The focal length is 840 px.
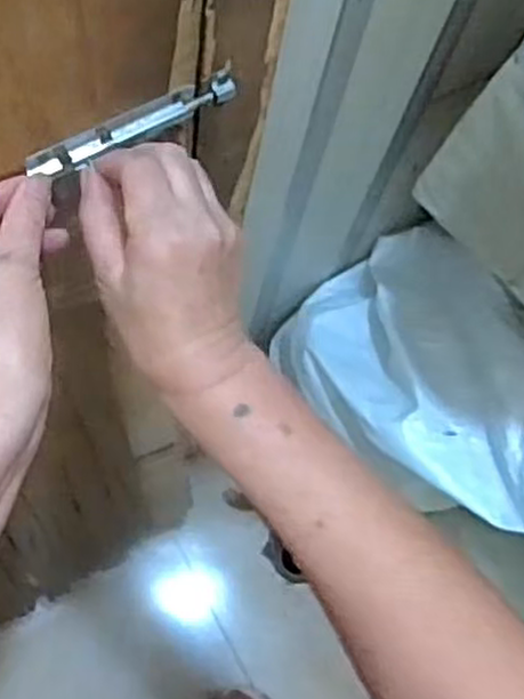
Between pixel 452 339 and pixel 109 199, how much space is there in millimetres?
475

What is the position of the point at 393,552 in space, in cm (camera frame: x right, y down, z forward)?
(5.3, 8.4, 39.4)

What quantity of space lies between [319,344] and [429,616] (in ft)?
1.557

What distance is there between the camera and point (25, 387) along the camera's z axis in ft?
1.197

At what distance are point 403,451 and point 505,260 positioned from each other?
0.204m

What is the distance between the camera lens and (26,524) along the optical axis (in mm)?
1080

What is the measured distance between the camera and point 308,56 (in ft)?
1.584

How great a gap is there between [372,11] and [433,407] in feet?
1.244

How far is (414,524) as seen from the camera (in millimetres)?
407

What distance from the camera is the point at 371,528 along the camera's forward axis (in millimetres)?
397

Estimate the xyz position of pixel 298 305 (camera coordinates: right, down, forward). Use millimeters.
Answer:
(36, -50, 924)

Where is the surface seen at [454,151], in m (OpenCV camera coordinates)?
(0.134, -0.142, 0.610)

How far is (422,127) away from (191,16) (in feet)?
1.147

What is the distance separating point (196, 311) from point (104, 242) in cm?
5.6

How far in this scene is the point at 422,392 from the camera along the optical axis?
0.773 meters

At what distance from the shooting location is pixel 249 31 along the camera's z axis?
16.16 inches

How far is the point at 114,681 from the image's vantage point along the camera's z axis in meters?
1.300

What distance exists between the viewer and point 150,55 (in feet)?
1.244
